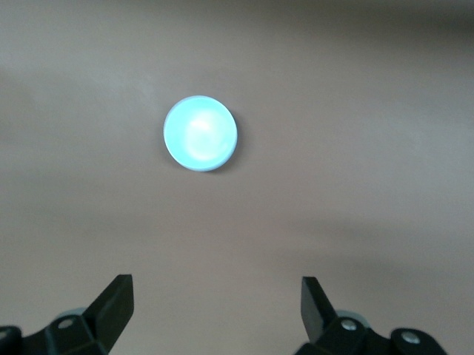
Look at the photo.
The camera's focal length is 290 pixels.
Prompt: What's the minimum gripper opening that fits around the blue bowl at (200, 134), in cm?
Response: 12.3 cm

